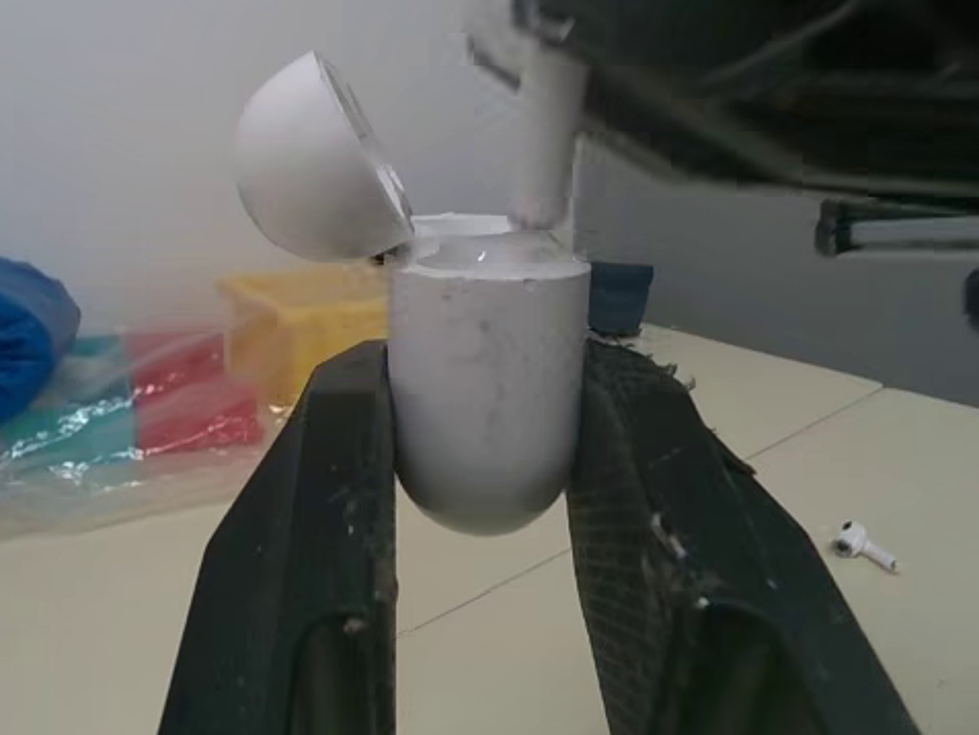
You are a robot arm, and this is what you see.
<question>Sweeping the lid away from the earbud at (852, 543) means moving it which way in the image, left or right?</question>
<answer>left</answer>
<question>Could the gripper sweep through the whole left half of the photo and hit the lid?</question>
<answer>yes</answer>
<question>If you rotated this photo by 180 degrees, would the earbud at (852, 543) be the higher of the two, compared with the lid?</question>
<answer>yes</answer>
<question>Would the lid need a longer hook than the earbud at (852, 543) to pull it in to the camera?</question>
<answer>no</answer>
<question>If a torch held at the camera lights two identical objects, which ends up lit more weakly, the lid or the earbud at (852, 543)?</question>
<answer>the earbud</answer>
<question>Scanning the photo bottom row first and moving up, which gets encountered later, the earbud at (852, 543) or the lid?</question>
<answer>the lid</answer>
